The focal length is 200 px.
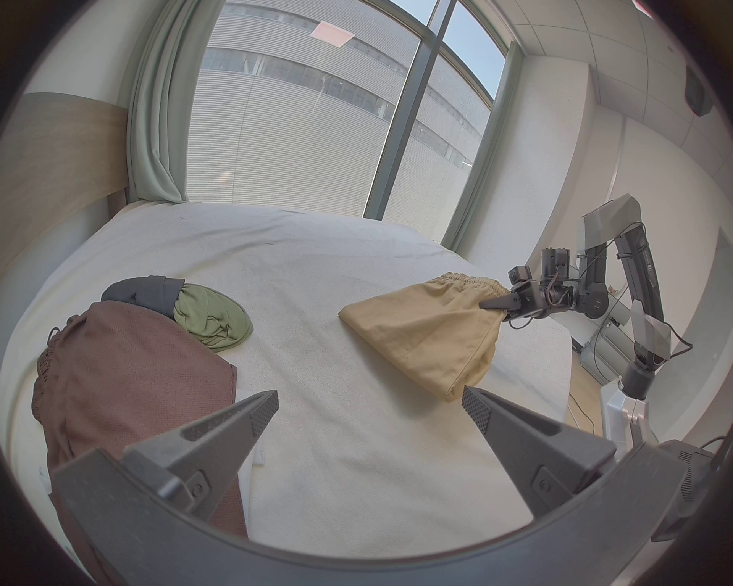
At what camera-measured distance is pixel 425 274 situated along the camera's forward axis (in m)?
0.745

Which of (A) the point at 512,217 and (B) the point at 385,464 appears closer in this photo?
(B) the point at 385,464

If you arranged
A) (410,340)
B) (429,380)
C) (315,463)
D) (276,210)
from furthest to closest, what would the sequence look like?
(276,210) > (410,340) > (429,380) > (315,463)

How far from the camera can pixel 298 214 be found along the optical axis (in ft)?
3.219

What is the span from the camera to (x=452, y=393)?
8.53 inches

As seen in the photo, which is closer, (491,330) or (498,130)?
(491,330)

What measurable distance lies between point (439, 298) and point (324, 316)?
0.714 feet

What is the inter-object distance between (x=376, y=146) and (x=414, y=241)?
788 millimetres

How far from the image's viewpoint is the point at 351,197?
1.388 meters

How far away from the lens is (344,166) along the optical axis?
4.000 ft

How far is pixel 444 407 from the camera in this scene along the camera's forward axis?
0.901ft

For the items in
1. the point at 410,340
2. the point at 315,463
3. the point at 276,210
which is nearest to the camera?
the point at 315,463

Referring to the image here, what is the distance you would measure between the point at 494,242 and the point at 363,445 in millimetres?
2130

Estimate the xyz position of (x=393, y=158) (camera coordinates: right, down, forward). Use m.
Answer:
(0.196, -0.974, 1.257)

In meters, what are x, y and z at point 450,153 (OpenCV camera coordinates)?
(0.759, -1.263, 1.467)

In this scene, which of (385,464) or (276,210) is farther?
(276,210)

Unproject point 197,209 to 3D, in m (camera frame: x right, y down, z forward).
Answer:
(-0.748, -0.374, 0.671)

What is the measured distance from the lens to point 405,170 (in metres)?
1.386

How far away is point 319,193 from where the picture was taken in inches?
48.72

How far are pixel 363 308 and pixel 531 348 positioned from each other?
0.564 metres

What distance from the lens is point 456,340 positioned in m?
0.262

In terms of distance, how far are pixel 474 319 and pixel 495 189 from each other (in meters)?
2.058

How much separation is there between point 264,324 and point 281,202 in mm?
1100
